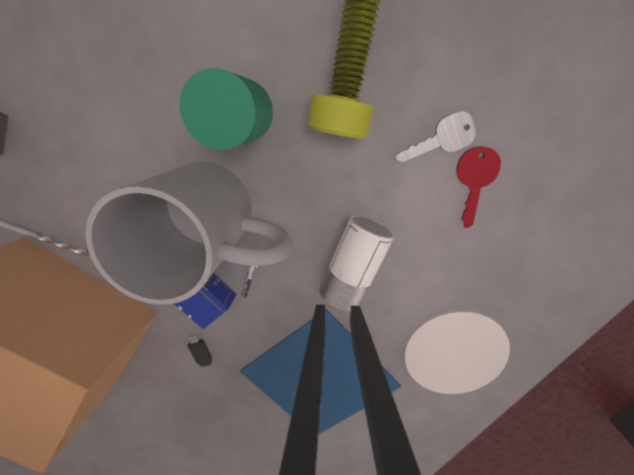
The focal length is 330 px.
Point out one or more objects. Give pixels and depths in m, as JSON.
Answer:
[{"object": "tile", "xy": [338, 373], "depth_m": 0.292}, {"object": "battery", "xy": [355, 262], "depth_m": 0.219}, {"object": "key", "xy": [444, 137], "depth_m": 0.215}, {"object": "bolt", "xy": [248, 281], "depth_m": 0.257}, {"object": "cylinder", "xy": [224, 109], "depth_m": 0.170}, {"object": "mug", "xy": [168, 240], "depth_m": 0.231}]

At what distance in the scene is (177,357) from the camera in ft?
0.979

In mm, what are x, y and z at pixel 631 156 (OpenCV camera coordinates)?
(208, -53, 216)

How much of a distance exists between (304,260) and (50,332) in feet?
0.578

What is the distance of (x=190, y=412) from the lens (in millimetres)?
322

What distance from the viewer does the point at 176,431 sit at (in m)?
0.333

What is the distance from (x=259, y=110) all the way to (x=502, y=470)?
2.001 metres

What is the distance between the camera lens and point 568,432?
56.30 inches

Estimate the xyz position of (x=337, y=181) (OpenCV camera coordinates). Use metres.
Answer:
(0.014, -0.040, 0.233)

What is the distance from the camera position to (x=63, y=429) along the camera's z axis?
215 millimetres

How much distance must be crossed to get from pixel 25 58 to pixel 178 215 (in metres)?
0.137

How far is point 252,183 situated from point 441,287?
0.546ft

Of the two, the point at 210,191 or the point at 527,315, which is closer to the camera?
the point at 210,191

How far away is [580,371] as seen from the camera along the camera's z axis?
131.1 centimetres

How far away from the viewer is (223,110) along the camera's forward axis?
17.1 cm

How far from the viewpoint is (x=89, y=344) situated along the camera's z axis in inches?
8.81

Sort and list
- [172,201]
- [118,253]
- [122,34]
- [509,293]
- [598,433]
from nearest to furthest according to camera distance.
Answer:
[172,201], [118,253], [122,34], [509,293], [598,433]

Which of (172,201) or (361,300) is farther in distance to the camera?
(361,300)
